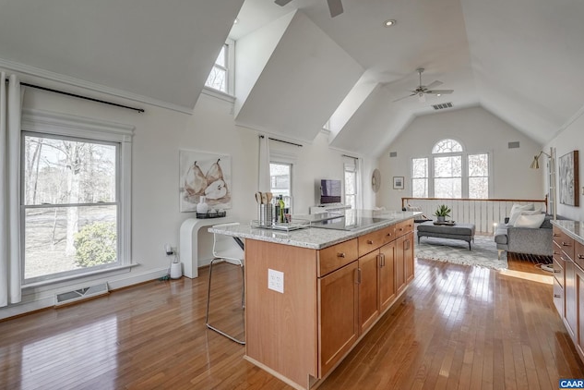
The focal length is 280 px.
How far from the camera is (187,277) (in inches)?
154

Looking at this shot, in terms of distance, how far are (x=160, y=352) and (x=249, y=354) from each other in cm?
71

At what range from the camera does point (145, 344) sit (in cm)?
221

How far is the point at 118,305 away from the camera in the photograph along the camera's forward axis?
297cm

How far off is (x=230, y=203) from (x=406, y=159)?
697cm

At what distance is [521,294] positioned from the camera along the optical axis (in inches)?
126

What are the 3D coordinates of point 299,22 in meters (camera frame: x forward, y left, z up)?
(3.92, -0.10, 2.45)

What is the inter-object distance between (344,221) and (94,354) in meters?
2.24

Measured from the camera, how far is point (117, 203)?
11.5ft

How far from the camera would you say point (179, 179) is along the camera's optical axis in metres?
4.08

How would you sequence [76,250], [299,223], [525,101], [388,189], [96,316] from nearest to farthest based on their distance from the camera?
1. [299,223]
2. [96,316]
3. [76,250]
4. [525,101]
5. [388,189]

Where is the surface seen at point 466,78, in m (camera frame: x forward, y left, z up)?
(6.02, -3.81, 2.55)

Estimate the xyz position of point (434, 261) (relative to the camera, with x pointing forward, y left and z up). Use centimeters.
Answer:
(465, -240, -112)

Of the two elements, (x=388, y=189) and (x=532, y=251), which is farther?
(x=388, y=189)

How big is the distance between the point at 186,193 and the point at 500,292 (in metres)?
4.32

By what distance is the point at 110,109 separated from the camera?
11.0 ft

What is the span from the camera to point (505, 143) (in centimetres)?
786

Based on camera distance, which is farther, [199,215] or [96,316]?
[199,215]

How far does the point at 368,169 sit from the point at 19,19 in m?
8.52

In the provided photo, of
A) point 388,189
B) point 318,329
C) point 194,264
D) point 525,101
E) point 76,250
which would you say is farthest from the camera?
point 388,189

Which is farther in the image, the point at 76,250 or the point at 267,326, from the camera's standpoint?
the point at 76,250

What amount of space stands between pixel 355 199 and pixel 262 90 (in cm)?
521

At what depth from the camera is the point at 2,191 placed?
254 centimetres
